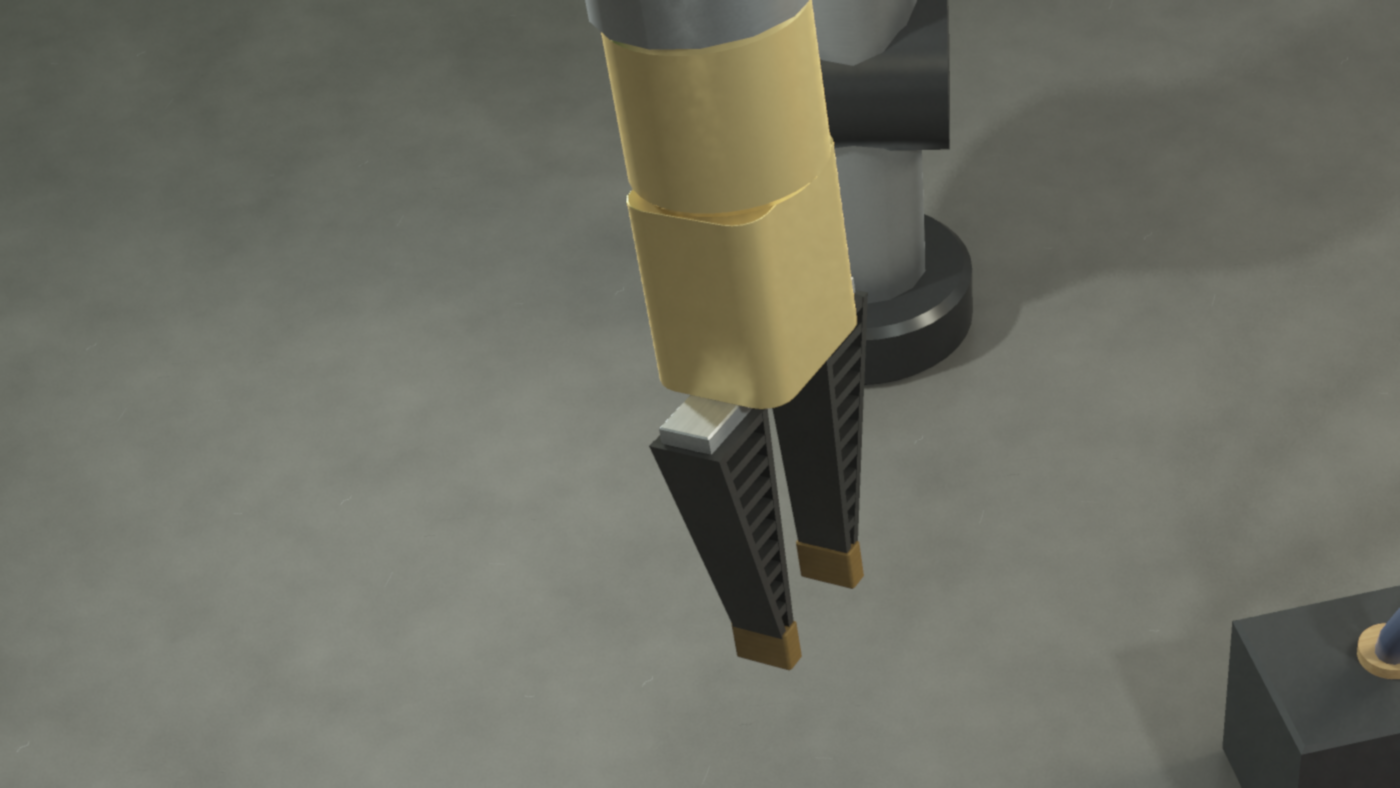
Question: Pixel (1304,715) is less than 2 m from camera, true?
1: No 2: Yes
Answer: 2

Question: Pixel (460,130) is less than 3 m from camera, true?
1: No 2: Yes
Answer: 2

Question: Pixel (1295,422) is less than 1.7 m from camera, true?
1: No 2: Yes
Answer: 2

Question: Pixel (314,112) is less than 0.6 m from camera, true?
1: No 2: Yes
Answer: 1

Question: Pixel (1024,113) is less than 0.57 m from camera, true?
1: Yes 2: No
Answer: 2

